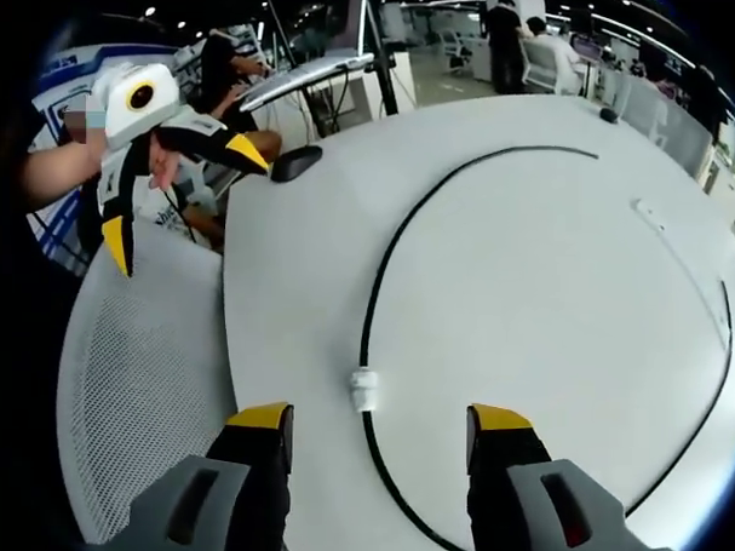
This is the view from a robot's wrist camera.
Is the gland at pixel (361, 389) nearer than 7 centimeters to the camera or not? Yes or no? no
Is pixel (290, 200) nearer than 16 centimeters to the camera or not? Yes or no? no
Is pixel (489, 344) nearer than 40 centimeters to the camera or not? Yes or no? yes
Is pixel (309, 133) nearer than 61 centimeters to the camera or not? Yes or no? no
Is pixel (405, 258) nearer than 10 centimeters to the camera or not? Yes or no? no
